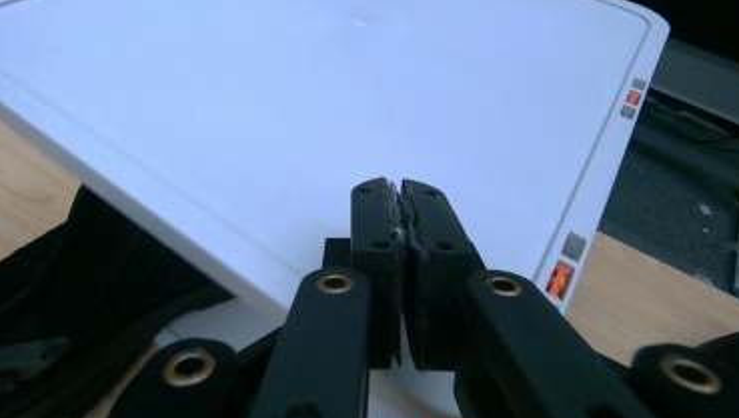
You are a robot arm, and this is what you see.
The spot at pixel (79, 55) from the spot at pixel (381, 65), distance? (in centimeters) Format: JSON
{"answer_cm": 11.6}
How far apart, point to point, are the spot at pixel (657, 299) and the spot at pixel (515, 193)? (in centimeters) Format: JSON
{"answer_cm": 27.1}
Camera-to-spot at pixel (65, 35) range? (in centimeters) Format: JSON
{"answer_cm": 16.3}
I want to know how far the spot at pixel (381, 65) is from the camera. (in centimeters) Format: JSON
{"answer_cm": 18.1}
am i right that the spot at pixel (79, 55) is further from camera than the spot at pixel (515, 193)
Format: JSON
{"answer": true}
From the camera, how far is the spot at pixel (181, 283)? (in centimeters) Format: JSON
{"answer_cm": 24.0}
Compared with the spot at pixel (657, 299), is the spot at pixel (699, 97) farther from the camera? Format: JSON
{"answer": true}
